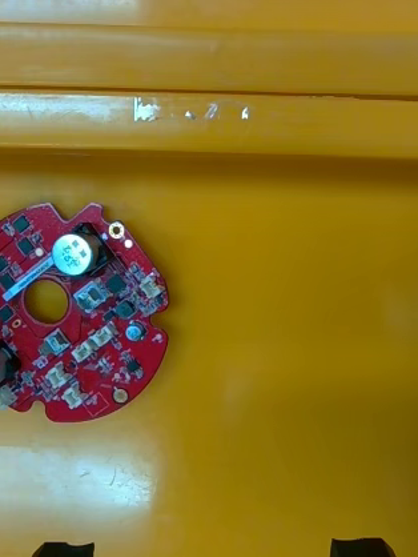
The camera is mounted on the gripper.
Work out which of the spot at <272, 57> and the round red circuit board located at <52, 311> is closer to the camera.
spot at <272, 57>
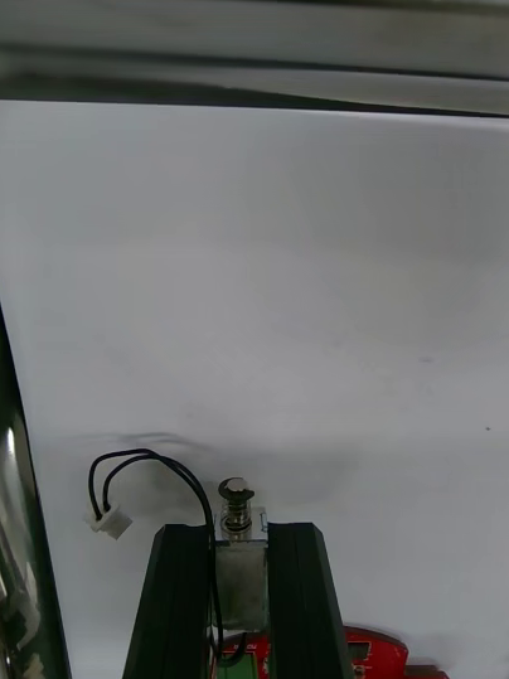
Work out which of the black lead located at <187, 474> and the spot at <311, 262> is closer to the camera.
spot at <311, 262>
